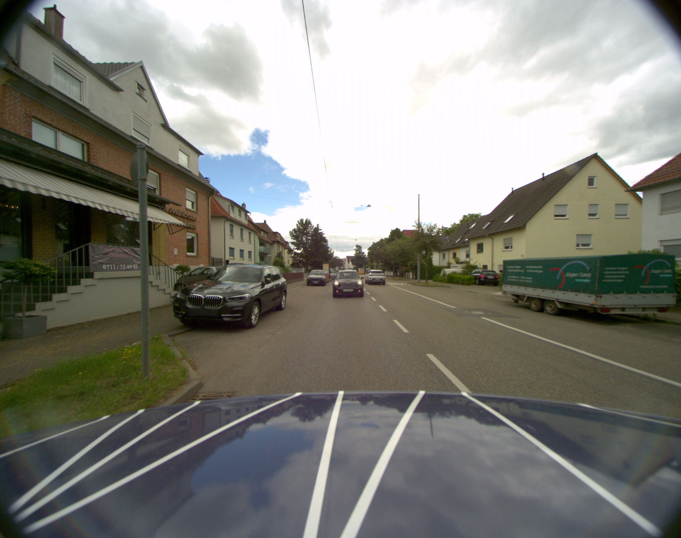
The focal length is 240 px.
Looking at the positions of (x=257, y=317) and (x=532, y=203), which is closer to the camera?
(x=257, y=317)

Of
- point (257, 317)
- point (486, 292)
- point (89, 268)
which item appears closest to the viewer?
point (257, 317)

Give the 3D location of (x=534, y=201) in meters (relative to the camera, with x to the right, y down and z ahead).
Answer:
(19.46, -7.14, 24.19)

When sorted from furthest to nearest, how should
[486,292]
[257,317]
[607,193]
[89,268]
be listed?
[607,193] > [486,292] > [89,268] > [257,317]

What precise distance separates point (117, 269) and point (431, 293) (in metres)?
17.3

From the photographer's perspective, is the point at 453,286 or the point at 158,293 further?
the point at 453,286

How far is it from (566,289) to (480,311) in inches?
114

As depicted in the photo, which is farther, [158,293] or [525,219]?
[525,219]

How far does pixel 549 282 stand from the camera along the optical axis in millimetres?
8455

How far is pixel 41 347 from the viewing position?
4.83 metres

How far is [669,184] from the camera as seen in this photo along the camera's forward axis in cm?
1400

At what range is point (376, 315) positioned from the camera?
881 cm

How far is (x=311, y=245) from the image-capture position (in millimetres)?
48602

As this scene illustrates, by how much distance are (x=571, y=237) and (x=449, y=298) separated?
54.8 feet

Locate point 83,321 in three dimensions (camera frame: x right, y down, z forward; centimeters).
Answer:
(-688, 133, 636)

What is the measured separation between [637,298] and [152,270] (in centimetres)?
1711

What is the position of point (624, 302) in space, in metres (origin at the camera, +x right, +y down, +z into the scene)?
(8.02, 0.87, 6.80)

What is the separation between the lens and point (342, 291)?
13984mm

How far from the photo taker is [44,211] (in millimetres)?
6721

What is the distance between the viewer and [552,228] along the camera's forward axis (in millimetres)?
21760

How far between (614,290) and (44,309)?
14.6 meters

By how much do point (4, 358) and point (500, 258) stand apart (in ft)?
103

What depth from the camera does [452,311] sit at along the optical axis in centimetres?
961
